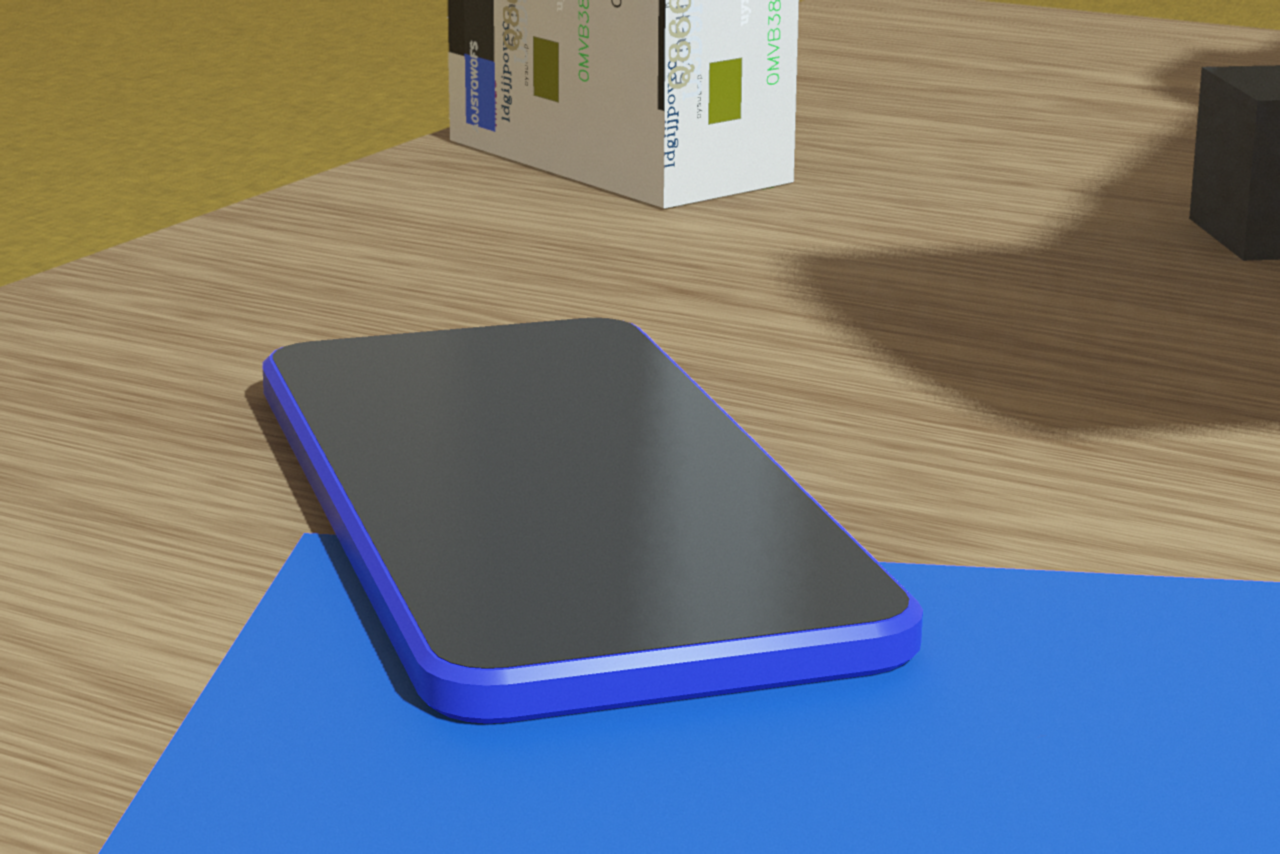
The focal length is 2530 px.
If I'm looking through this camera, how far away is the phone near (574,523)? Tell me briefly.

39.5 cm or so.

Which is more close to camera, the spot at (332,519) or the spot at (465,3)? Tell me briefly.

Closer: the spot at (332,519)

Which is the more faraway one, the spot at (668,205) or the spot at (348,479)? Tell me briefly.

The spot at (668,205), by depth.

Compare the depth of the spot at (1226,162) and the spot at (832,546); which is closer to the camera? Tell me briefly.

Closer: the spot at (832,546)

